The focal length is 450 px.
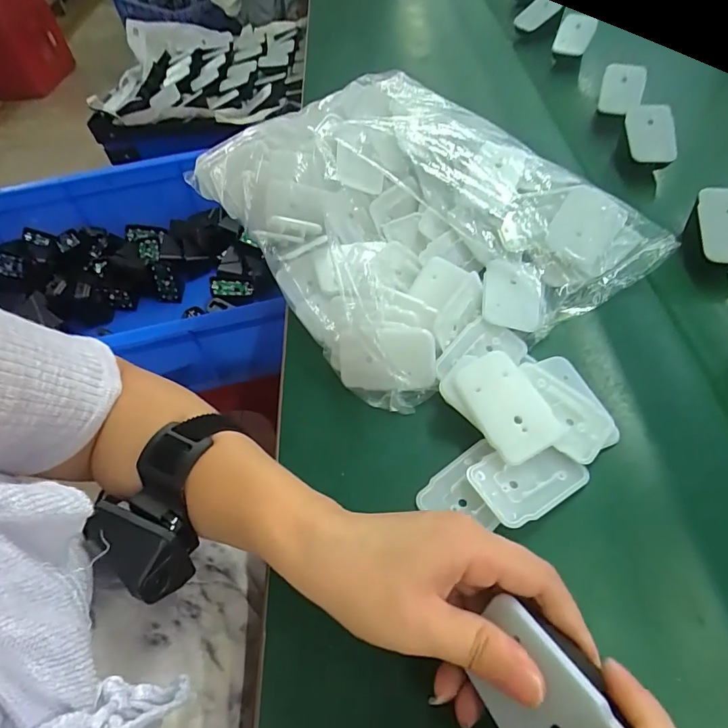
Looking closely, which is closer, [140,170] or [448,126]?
[448,126]

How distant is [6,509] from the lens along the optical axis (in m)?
0.176

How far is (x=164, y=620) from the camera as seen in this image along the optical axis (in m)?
0.266

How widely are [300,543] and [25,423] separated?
150mm

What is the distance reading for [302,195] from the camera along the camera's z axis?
0.372 metres

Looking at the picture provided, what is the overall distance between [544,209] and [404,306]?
0.141 metres

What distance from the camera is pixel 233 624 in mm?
293

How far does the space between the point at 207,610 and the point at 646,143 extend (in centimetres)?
52.3

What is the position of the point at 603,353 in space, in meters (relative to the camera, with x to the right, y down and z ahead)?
(0.170, -0.007, 0.319)

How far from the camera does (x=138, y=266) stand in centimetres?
68.9

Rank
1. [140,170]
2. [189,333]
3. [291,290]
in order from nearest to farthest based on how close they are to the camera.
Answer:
[291,290], [189,333], [140,170]

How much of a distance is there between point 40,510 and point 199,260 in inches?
23.68

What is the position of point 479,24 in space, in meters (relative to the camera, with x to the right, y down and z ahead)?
(0.128, -0.378, 0.500)

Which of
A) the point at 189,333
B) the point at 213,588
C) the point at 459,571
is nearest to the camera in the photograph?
the point at 459,571

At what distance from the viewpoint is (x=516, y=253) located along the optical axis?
350mm

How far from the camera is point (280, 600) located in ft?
0.818

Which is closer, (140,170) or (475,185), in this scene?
(475,185)

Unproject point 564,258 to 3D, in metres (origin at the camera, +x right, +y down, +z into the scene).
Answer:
(0.151, -0.079, 0.340)

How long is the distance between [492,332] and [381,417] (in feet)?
0.329

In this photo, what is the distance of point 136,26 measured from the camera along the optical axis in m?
0.953

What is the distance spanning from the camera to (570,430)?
0.283m

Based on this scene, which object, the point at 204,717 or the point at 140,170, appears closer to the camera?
the point at 204,717

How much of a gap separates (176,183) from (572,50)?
0.581 metres
